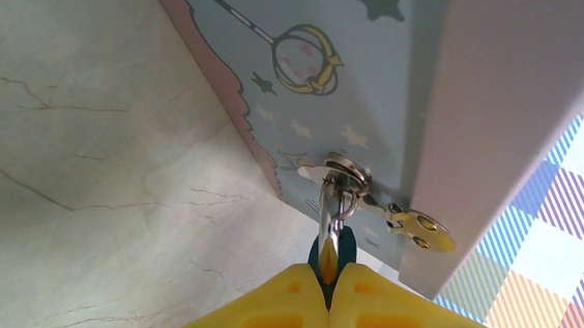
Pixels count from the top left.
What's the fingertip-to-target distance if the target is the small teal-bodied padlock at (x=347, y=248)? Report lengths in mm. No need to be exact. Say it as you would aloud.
Ten millimetres.

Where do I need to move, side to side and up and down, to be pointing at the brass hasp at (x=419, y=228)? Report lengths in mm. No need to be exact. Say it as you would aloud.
Right by twenty-two millimetres and up by nine millimetres.

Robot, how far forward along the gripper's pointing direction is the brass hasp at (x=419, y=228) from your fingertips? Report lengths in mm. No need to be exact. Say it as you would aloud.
Twelve millimetres.

